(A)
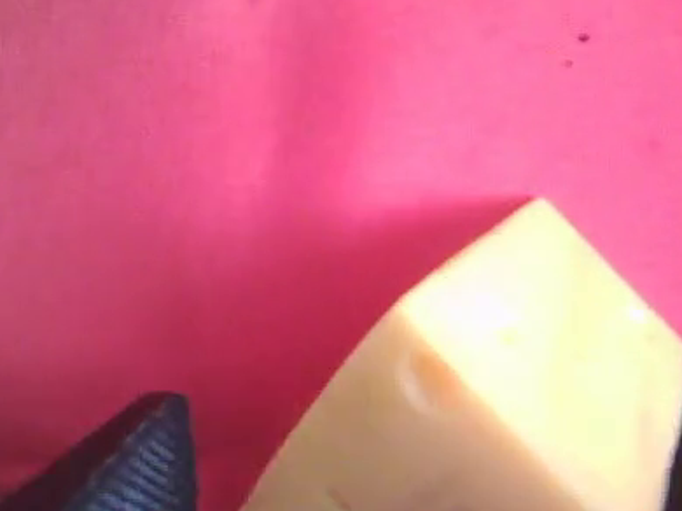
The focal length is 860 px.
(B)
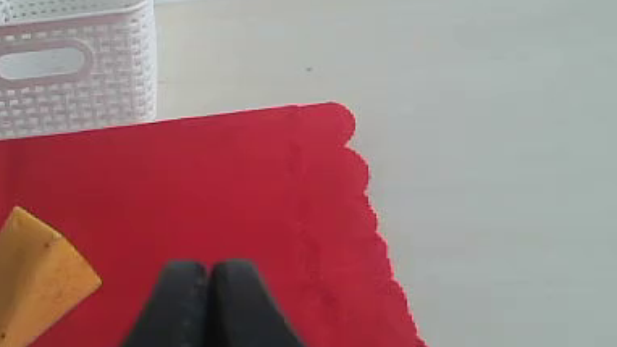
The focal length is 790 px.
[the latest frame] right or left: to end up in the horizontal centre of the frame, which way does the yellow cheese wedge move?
right
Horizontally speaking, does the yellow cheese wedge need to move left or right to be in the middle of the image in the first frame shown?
left
